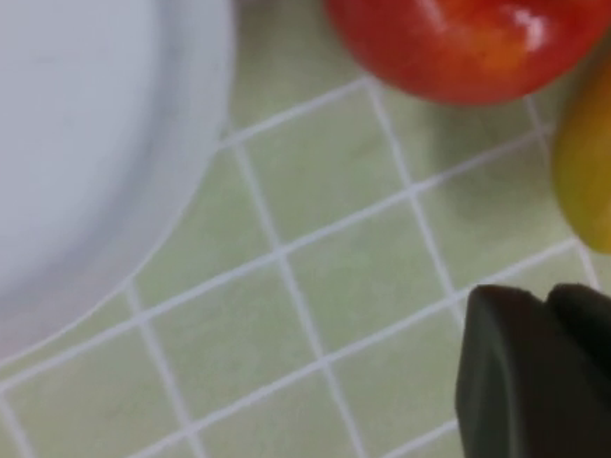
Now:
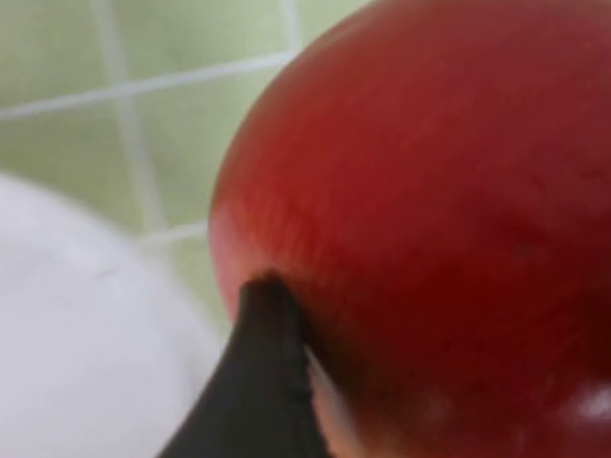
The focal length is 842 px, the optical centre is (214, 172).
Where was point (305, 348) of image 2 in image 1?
on the gripper
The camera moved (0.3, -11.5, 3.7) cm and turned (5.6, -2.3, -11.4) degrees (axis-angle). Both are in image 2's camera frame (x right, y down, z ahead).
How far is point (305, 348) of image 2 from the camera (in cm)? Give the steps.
Match in image 1: it moves with the camera, so can't triangulate
Estimated depth ≈ 9.2 cm
